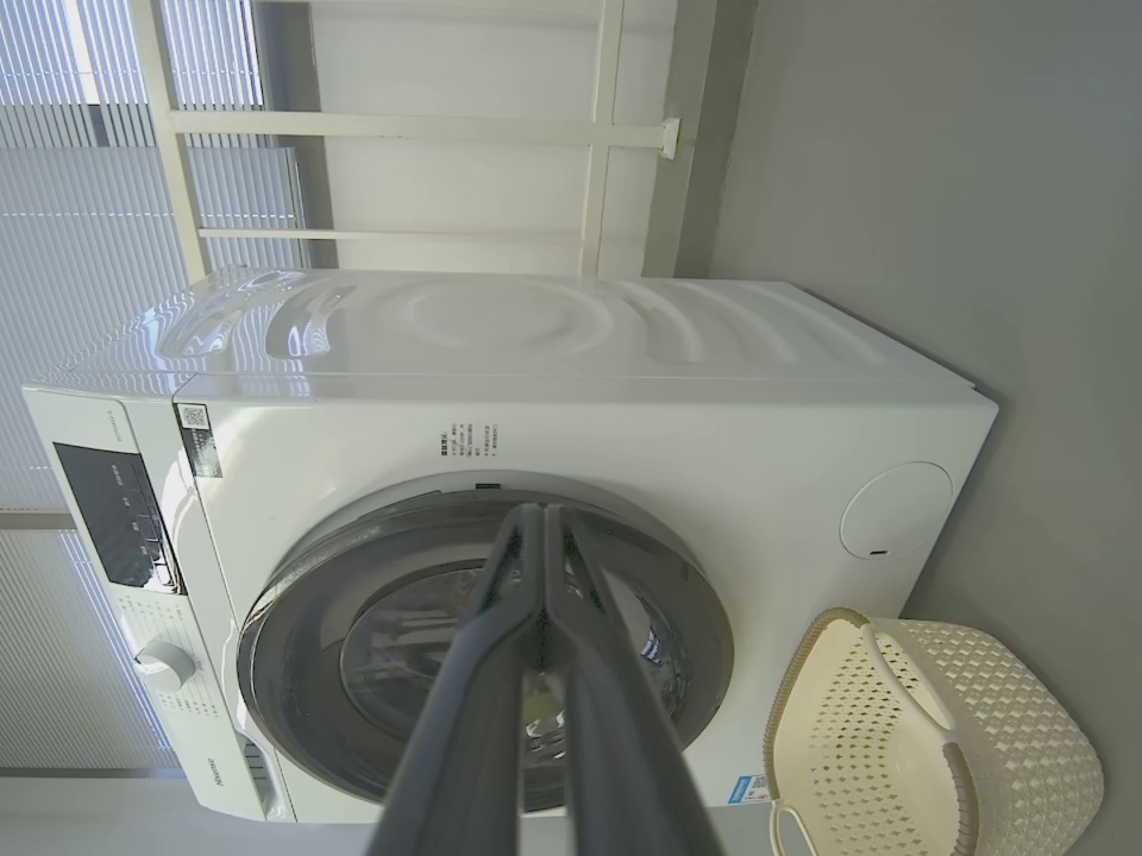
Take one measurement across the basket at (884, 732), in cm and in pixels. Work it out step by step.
Physical size ≈ 28.1 cm
Edges: (767, 732), (1081, 732)
Size in the image = 1081 - 767 = 314 px
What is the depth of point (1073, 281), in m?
0.42
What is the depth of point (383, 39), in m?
1.00
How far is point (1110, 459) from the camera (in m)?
0.39
